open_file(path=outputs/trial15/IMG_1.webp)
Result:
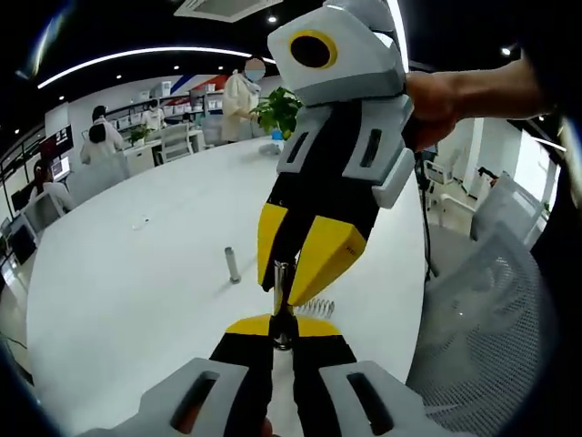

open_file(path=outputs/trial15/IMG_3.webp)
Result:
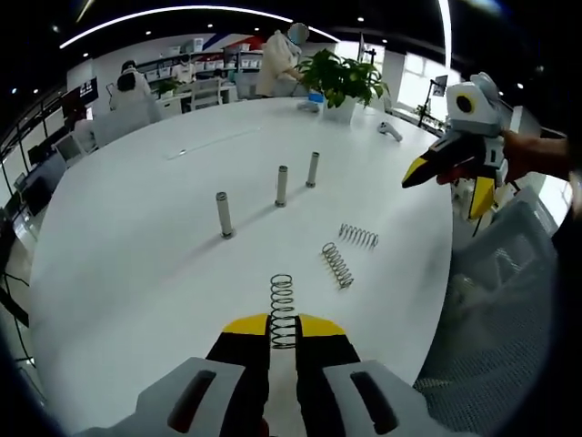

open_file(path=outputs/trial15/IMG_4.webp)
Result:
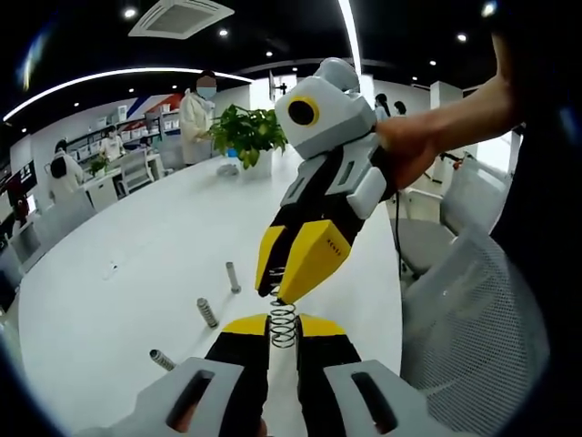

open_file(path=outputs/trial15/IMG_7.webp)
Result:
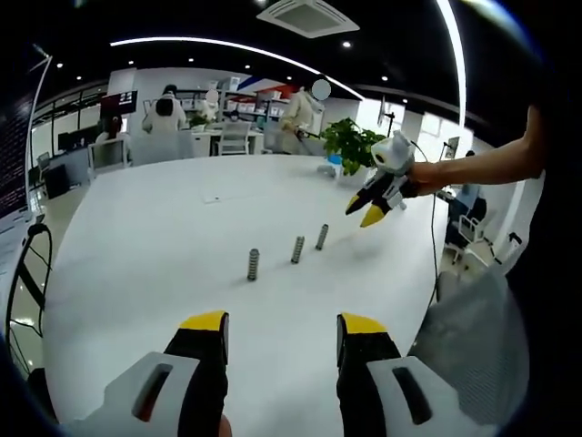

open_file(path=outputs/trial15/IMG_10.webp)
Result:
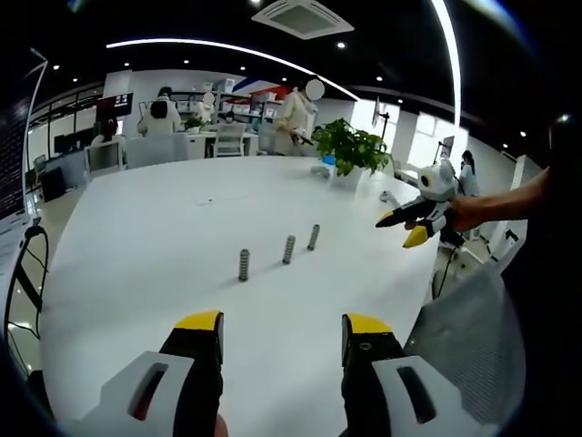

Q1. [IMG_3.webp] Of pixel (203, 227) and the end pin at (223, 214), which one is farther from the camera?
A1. pixel (203, 227)

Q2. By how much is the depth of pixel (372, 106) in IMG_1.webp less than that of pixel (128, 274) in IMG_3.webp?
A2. 8.0cm

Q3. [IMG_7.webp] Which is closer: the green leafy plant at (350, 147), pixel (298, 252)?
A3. pixel (298, 252)

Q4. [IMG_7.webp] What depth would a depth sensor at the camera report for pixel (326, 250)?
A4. about 40.7cm

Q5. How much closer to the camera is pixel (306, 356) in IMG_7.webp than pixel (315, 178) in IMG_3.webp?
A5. 13.3cm

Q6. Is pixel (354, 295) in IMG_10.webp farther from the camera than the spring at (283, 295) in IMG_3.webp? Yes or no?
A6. yes

